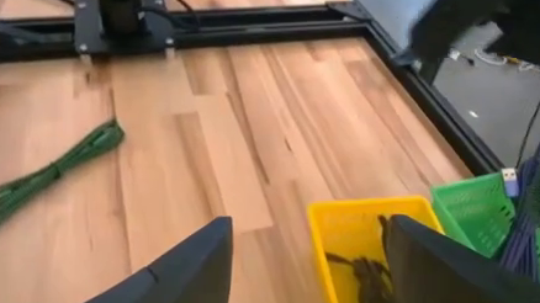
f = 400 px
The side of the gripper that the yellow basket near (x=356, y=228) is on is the right.
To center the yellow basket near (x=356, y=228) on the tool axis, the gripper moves 6.2 centimetres right and 12.7 centimetres down.
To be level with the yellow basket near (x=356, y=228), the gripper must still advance 22.4 centimetres.
